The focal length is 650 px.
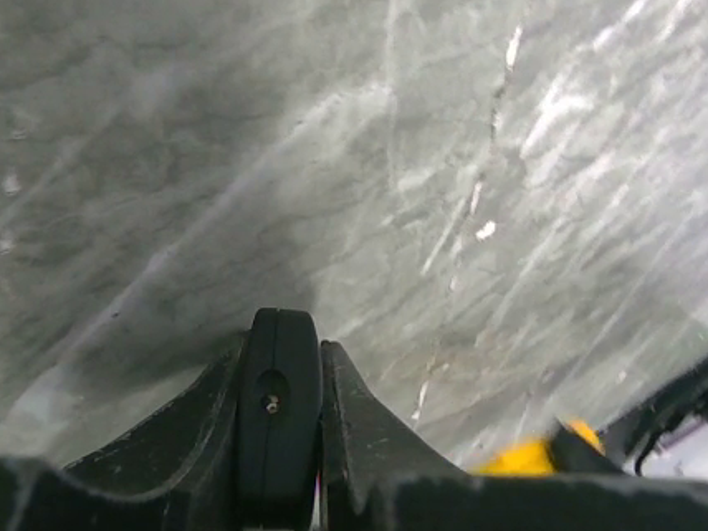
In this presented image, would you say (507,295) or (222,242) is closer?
(222,242)

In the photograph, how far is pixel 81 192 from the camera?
100 mm

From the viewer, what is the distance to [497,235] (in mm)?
189

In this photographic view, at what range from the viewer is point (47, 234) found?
0.10 meters

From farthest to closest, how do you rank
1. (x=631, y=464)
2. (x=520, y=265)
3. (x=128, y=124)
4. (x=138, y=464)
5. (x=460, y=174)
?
(x=631, y=464) > (x=520, y=265) > (x=460, y=174) > (x=128, y=124) > (x=138, y=464)

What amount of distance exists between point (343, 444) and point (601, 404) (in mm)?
350

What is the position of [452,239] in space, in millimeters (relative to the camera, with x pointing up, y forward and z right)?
(7, 176, 26)

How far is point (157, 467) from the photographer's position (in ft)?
0.24

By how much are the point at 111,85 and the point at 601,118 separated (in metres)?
0.14

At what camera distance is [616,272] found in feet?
0.88

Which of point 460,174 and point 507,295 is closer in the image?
point 460,174

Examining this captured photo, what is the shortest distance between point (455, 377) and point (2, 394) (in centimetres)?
16.0

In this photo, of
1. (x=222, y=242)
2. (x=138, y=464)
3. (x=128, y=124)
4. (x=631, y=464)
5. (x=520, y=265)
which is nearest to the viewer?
(x=138, y=464)

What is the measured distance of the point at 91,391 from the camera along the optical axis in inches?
5.08

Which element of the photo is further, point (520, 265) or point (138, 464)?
point (520, 265)

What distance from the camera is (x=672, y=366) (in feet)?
1.48

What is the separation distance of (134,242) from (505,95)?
9.0 centimetres

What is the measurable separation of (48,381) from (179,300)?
2.9cm

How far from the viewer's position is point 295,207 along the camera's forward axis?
132mm

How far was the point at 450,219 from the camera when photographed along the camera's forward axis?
16.9cm

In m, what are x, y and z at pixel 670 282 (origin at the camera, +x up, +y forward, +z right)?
(-0.008, 0.323, 0.154)

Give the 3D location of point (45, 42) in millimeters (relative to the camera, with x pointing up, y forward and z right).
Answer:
(30, 84, -41)

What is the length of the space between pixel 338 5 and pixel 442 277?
0.09 m
